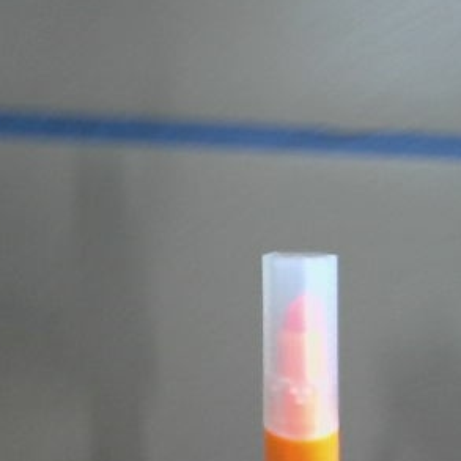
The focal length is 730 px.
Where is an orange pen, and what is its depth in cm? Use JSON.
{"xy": [299, 280], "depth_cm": 15.0}
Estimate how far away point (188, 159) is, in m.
0.267
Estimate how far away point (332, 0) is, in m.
0.290
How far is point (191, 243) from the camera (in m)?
0.259
